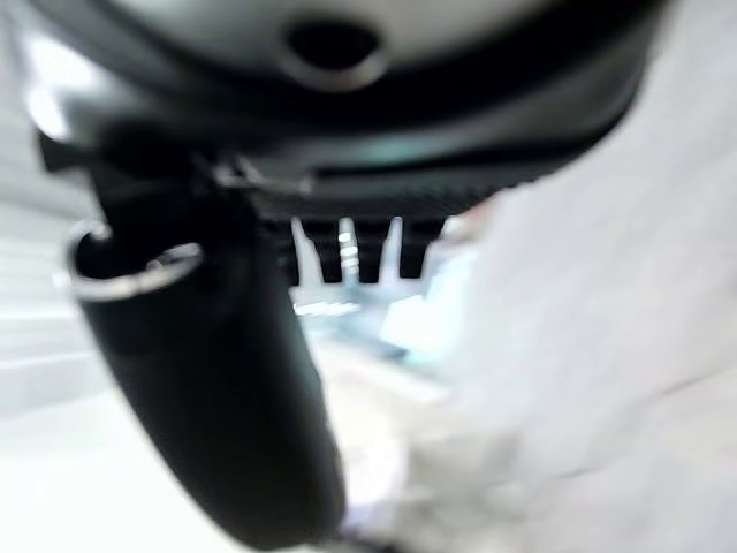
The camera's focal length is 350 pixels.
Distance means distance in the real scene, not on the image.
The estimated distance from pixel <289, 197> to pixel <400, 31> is 3.3 cm.
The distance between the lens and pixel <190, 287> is 5.4 cm.
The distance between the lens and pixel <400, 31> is 4.2 cm.
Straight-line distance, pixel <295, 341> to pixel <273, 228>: 5.5 cm.
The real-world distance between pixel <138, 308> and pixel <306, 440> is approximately 4.2 cm.
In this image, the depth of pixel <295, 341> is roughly 6.8 cm.
